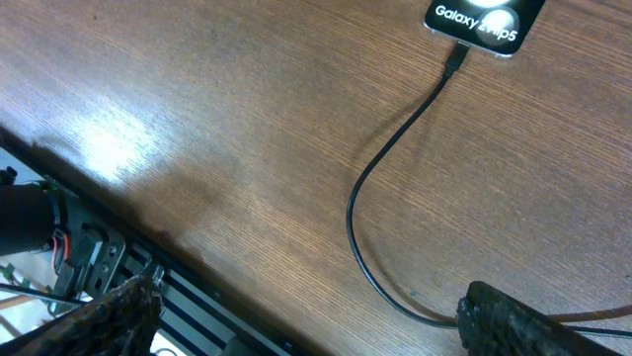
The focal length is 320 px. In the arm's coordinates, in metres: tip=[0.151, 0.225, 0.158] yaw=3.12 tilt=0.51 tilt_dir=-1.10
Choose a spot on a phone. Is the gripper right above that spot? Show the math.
Phone: pixel (488, 24)
Going straight down, the gripper lands at: (368, 224)
Offset right in the image: about 0.087 m
Offset up in the image: about 0.150 m
Image right, in the arm's axes = (cos(yaw), sin(yaw)) = (cos(3.12), sin(3.12)) = (-1.000, 0.022)
Image up, in the arm's axes = (-sin(yaw), cos(yaw)) = (-0.022, -1.000)
Move = offset right * image right + offset up * image up = 0.087 * (-1.000, 0.022) + 0.150 * (-0.022, -1.000) = (-0.090, -0.148) m
Goal = tip + move = (0.151, 0.225) + (-0.090, -0.148) = (0.061, 0.077) m
Length of the move = sqrt((-0.090)^2 + (-0.148)^2) = 0.173 m
Lined up (within 0.02 m)? 0.173 >= 0.02, so no
